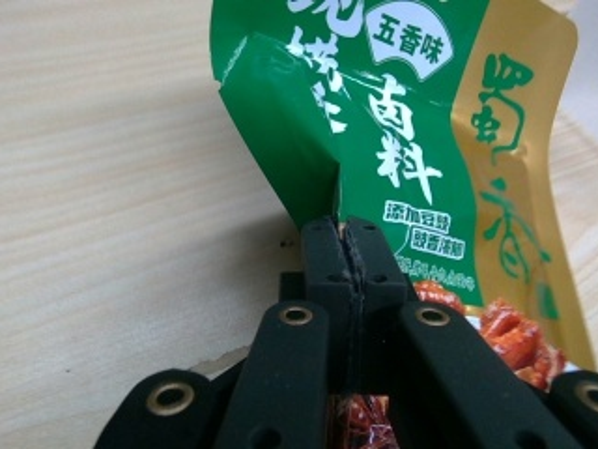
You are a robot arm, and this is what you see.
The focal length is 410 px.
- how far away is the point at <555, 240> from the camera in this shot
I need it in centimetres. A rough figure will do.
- I'd say 19 centimetres.
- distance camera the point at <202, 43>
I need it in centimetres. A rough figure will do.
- I'd estimate 24 centimetres.
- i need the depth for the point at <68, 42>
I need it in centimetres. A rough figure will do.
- Its depth is about 22 centimetres.
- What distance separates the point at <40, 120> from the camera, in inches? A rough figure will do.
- It's about 8 inches away.
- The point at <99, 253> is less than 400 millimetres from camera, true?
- Yes
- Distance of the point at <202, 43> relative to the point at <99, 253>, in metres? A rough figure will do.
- Approximately 0.14 metres.
